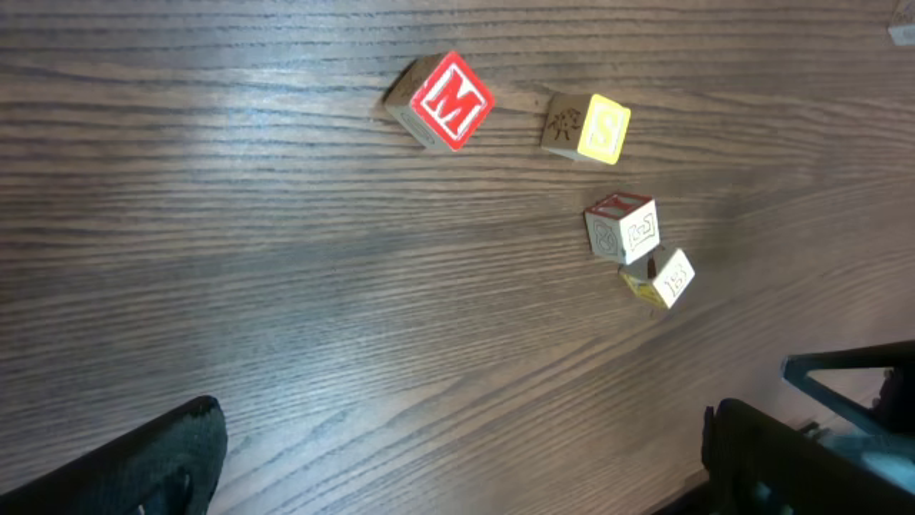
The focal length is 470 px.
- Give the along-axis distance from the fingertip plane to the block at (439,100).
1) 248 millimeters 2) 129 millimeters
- 2
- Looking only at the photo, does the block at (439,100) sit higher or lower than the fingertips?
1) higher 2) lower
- 1
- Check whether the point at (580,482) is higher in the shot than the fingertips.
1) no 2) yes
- 1
